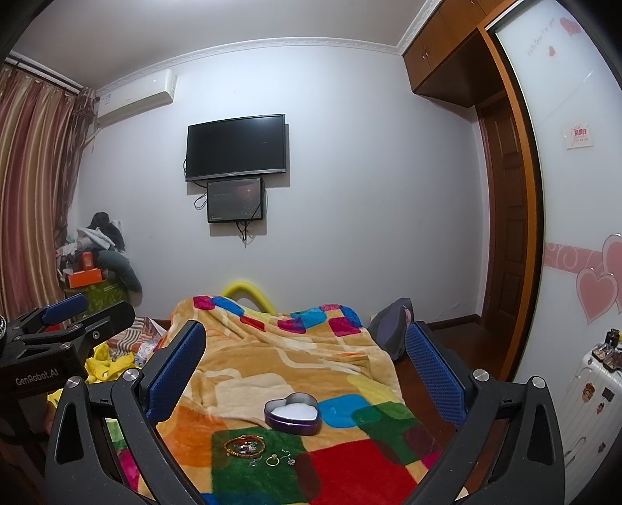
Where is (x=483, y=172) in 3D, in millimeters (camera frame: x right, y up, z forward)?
(1606, 755, 1591)

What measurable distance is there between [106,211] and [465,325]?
134.35 inches

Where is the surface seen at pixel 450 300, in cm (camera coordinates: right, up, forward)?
(128.1, -37.8, 178.9)

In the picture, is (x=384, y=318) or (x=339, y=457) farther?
(x=384, y=318)

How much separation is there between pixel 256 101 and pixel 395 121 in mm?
1084

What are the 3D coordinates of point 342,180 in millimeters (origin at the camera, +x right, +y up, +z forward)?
(273, 542, 1615)

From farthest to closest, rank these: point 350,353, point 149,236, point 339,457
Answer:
point 149,236
point 350,353
point 339,457

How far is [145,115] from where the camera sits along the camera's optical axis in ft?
4.814

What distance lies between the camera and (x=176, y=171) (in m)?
1.556

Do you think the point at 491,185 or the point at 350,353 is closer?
the point at 350,353

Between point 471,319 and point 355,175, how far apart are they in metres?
1.719

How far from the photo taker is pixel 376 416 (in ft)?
1.191

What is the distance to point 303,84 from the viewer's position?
1504 millimetres

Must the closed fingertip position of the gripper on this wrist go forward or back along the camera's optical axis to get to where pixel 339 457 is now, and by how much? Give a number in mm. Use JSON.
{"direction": "forward", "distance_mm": 133}

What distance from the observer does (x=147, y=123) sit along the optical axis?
148.1 centimetres

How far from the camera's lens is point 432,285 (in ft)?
5.764

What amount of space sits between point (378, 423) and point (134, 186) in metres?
2.126

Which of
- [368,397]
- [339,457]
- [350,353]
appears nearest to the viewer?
[339,457]

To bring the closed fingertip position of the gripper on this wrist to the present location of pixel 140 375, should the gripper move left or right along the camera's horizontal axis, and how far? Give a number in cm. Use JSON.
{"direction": "left", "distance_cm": 6.5}

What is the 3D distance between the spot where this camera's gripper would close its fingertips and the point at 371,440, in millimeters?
326

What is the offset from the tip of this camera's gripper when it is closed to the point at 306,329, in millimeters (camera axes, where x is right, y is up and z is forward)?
(10, -256, 816)

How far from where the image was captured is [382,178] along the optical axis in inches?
63.91

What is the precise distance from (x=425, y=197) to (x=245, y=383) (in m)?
1.765

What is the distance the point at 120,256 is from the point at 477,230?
2979 millimetres

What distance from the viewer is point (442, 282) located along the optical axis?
1759mm

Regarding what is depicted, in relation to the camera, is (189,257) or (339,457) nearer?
(339,457)

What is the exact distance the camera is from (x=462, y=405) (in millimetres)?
63
